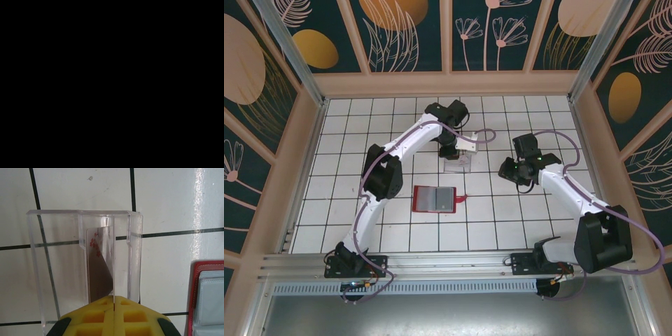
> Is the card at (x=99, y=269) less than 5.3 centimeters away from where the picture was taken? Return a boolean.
False
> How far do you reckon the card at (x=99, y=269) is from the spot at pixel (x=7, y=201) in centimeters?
13.2 centimeters.
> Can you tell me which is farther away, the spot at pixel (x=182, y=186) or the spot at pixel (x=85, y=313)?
The spot at pixel (x=182, y=186).
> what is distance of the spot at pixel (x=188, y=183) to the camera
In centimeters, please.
13.6 centimeters.
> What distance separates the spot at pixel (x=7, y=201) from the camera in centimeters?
14.5 centimeters.
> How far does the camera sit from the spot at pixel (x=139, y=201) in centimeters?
14.2 centimeters.
